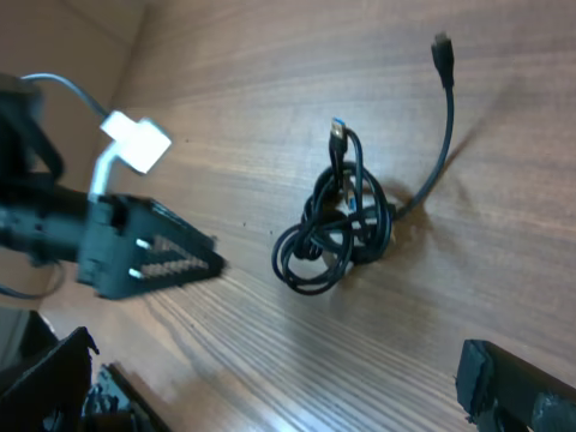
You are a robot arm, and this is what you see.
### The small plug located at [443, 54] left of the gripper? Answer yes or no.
no

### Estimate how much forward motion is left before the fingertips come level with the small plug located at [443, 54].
about 27.0 centimeters

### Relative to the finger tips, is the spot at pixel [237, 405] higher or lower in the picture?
lower

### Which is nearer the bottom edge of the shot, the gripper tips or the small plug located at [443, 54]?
the gripper tips

